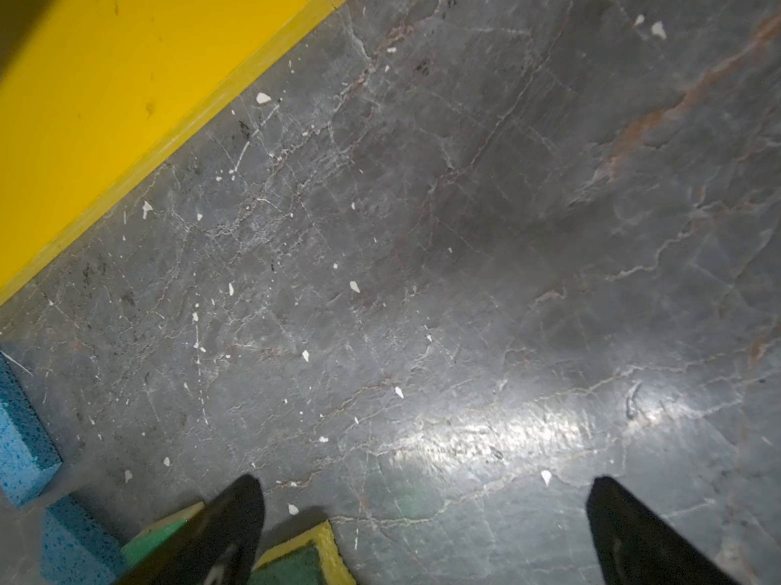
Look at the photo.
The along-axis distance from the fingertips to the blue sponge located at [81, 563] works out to 9.6 cm.
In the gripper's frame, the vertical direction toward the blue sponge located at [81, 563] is down.
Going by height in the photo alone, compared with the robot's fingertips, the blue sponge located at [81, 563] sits lower.
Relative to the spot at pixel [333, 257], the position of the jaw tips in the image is lower.
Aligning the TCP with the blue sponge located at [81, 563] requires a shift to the left.
